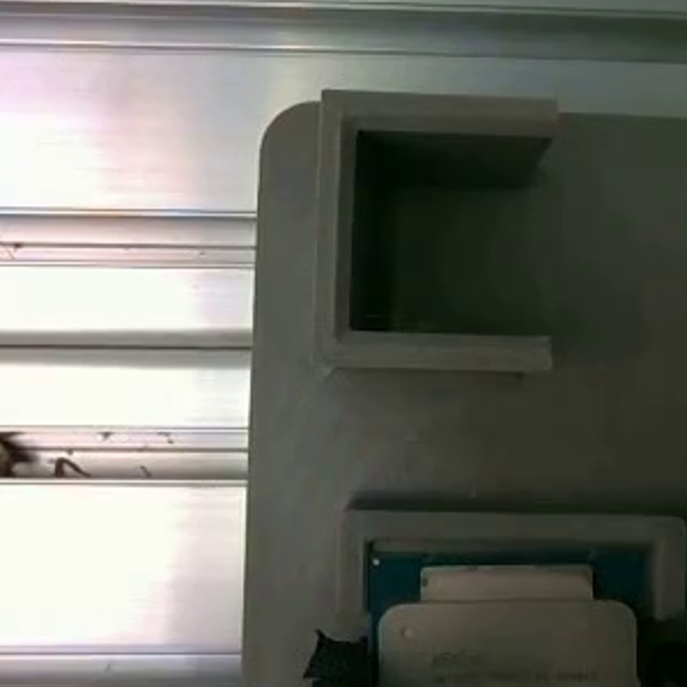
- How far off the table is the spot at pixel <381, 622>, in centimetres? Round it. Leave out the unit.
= 2
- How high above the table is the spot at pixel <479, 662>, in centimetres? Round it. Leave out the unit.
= 2
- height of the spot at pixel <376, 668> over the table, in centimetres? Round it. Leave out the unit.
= 2
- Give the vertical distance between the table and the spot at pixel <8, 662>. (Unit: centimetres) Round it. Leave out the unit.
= 0
